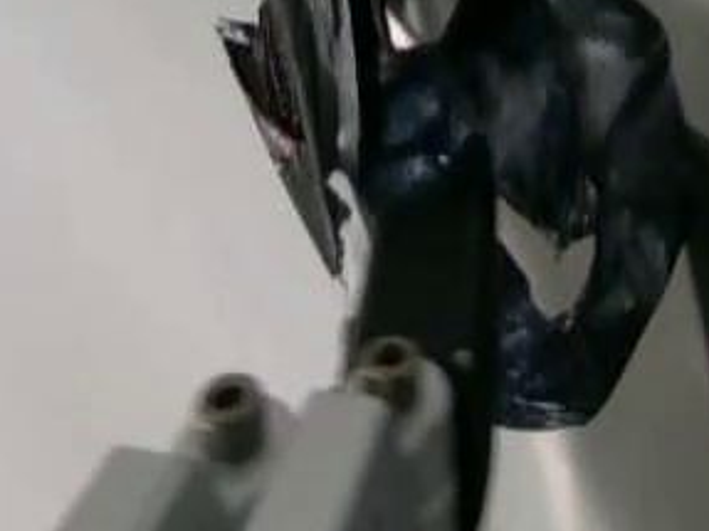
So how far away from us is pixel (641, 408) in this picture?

0.156 m.

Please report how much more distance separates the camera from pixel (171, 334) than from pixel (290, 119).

0.130 m.

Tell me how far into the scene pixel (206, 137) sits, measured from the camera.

0.211 m.

